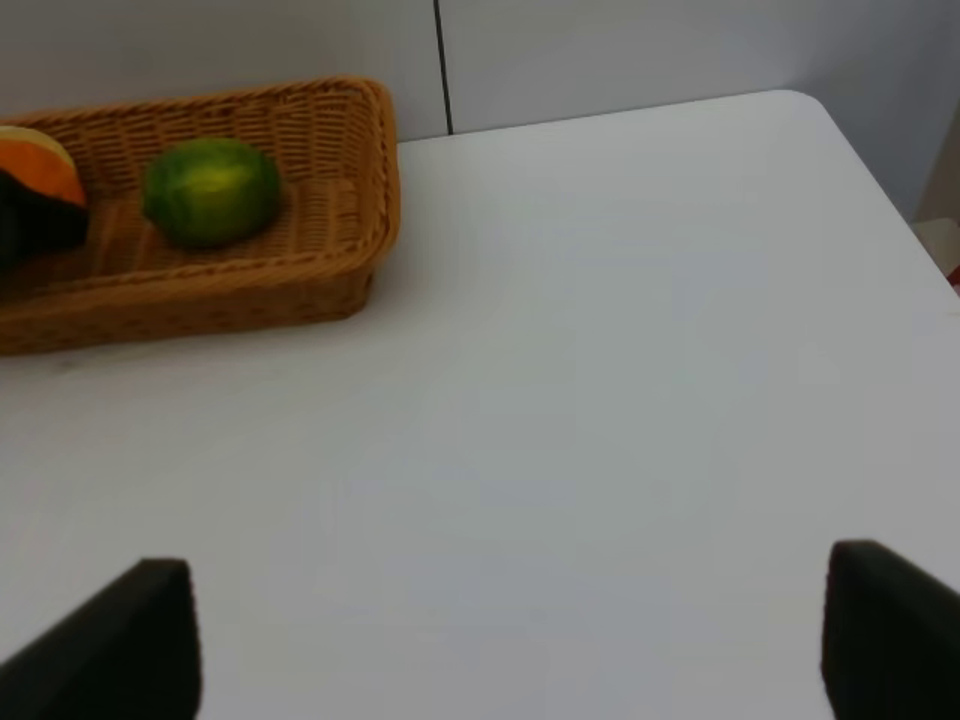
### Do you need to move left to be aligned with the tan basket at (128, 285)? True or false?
true

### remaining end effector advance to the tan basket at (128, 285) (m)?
Still 0.376m.

